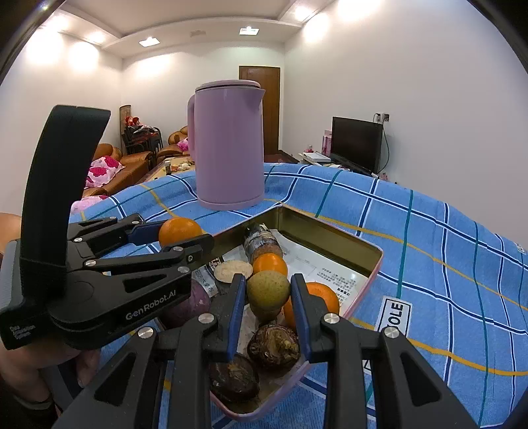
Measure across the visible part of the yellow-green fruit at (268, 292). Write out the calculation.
True size ≈ 2.4 cm
Edge pixels: (268, 270), (268, 311)
Apparent size = 311 − 270 = 41 px
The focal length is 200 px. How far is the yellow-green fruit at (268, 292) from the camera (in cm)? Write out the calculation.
Depth = focal length × true size / apparent size = 200 × 2.4 / 41 = 11.7 cm
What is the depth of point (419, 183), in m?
1.175
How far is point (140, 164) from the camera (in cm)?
245.5
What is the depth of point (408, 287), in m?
0.194
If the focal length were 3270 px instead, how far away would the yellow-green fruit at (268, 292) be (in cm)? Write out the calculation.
Depth = focal length × true size / apparent size = 3270 × 2.4 / 41 = 191.4 cm
